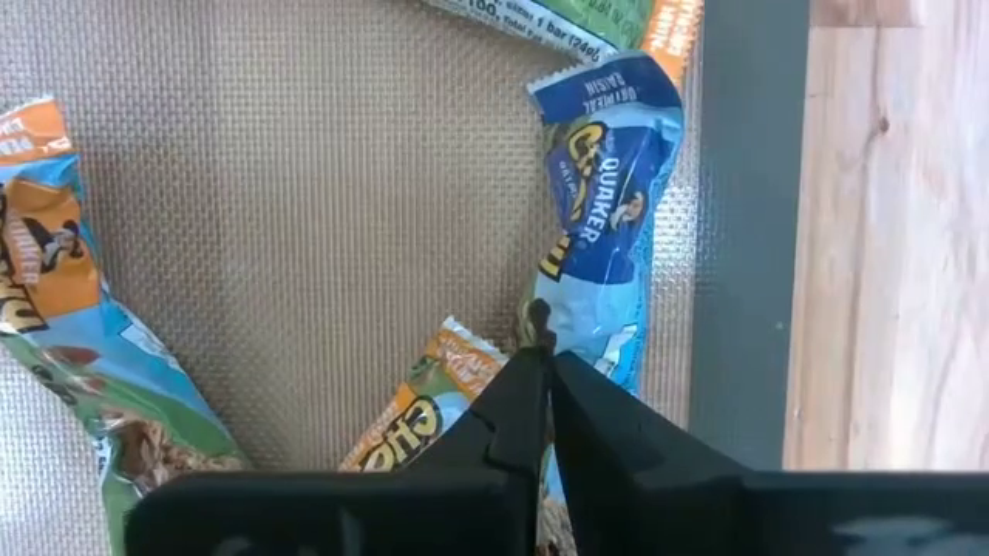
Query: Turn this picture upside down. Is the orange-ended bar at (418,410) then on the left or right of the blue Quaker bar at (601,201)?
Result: right
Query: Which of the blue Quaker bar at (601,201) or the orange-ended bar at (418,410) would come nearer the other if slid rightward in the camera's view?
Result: the orange-ended bar
